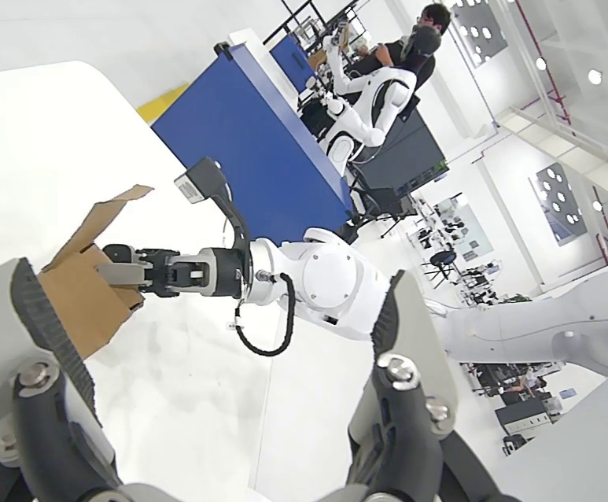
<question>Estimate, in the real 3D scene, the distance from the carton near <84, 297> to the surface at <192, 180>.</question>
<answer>Just about 155 millimetres.</answer>
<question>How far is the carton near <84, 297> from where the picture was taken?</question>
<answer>Depth: 329 millimetres.</answer>
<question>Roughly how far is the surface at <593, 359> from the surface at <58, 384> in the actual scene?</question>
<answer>~637 millimetres</answer>
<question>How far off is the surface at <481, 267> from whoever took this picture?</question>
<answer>Around 6552 millimetres.</answer>
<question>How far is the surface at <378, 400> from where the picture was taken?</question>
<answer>I'd estimate 90 millimetres.</answer>
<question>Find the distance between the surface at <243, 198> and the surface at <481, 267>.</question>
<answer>Somewhere around 6182 millimetres.</answer>
